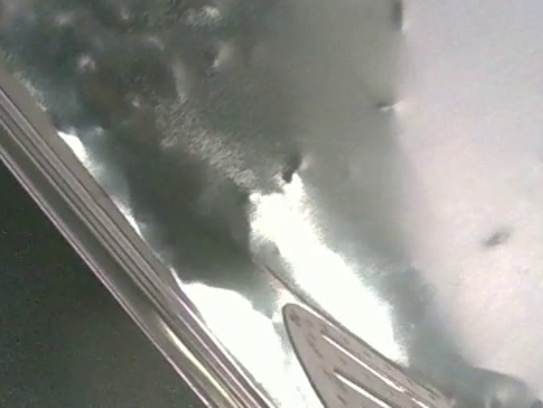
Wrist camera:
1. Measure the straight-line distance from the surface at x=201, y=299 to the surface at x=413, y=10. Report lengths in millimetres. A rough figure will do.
67
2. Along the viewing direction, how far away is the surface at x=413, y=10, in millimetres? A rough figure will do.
132
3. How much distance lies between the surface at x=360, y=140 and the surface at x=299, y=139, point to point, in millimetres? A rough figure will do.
12
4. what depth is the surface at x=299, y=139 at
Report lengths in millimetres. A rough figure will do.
129
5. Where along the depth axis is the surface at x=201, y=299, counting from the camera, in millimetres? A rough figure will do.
129
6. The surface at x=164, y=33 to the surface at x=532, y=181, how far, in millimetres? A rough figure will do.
80
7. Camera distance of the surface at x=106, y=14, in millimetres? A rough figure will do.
117
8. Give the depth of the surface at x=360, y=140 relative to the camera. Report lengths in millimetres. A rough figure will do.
132
